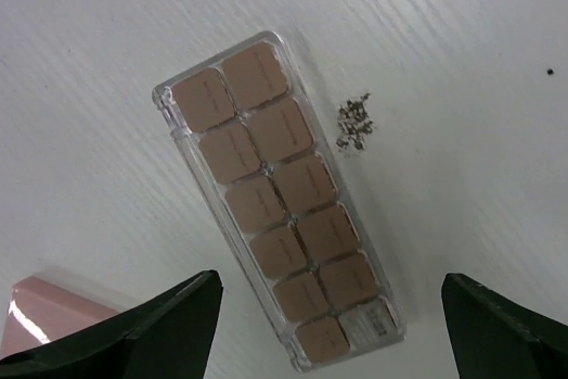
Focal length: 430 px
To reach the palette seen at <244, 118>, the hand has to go left.
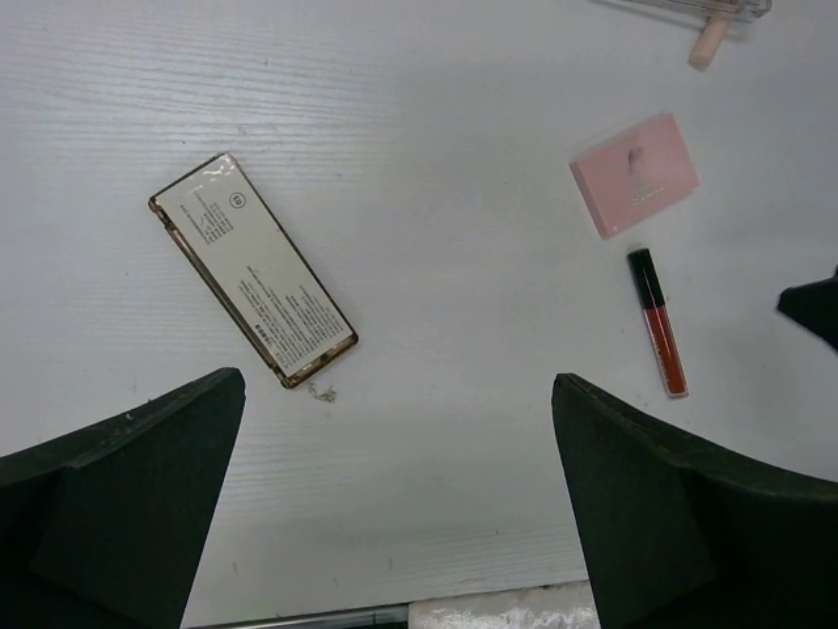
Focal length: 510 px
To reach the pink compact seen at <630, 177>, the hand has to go right.
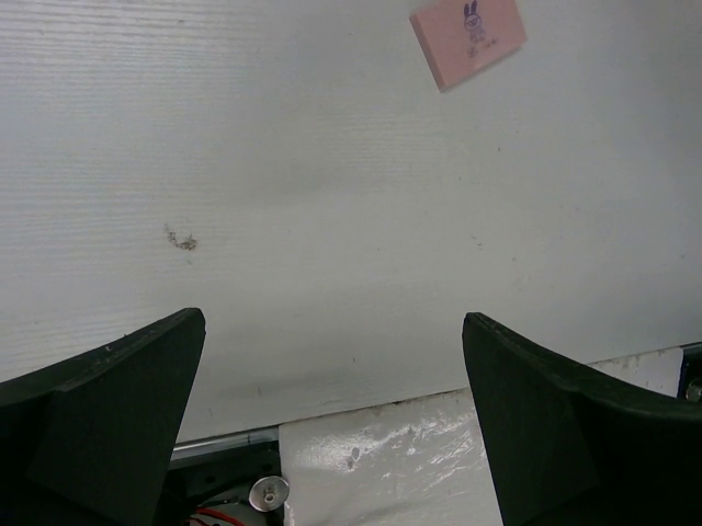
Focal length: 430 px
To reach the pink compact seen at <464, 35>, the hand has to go right.
